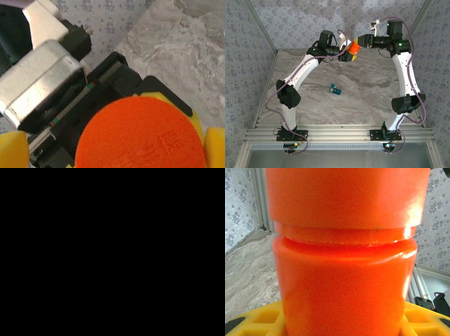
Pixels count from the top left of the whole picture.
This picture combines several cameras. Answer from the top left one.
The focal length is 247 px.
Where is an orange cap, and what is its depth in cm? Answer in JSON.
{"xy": [140, 149], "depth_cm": 9.0}
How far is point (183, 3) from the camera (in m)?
0.79
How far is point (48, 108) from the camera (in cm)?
12.4
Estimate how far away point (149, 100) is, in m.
0.10
